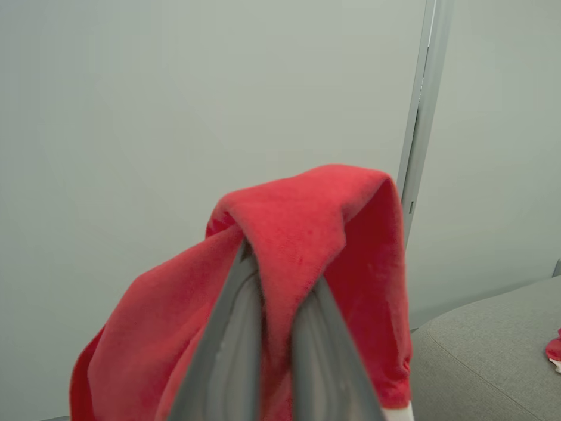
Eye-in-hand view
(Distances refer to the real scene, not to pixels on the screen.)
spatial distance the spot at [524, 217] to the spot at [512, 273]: 0.21 m
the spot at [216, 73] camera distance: 0.47 m
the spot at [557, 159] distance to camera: 0.95 m
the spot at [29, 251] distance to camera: 0.43 m
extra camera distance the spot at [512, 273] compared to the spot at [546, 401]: 0.67 m
